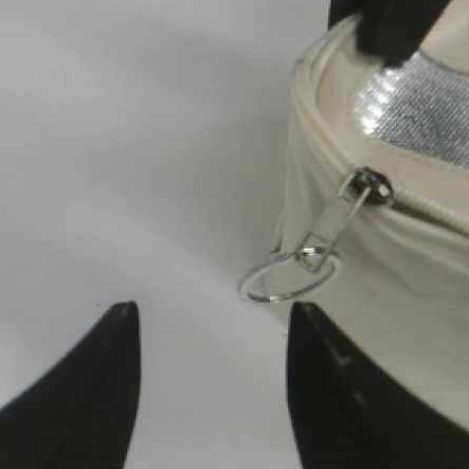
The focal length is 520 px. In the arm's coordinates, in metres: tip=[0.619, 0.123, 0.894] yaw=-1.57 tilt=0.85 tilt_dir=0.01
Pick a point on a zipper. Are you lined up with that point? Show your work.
Zipper: pixel (434, 210)
Where the gripper would land if lowered straight down: (211, 410)
Error right in the picture ≈ 0.054 m
Error up in the picture ≈ 0.033 m
Picture right, in the arm's axes = (cos(yaw), sin(yaw)) = (cos(-1.57), sin(-1.57)) = (0.001, -1.000)
Picture up, in the arm's axes = (-sin(yaw), cos(yaw)) = (1.000, 0.001)
Move = error right * picture right + error up * picture up = 0.054 * (0.001, -1.000) + 0.033 * (1.000, 0.001) = (0.033, -0.054) m
New position = tip + move = (0.619, 0.123) + (0.033, -0.054) = (0.652, 0.069) m
Length of the move = sqrt(0.033^2 + (-0.054)^2) = 0.063 m
Lined up (within 0.02 m)? 0.063 >= 0.02, so no
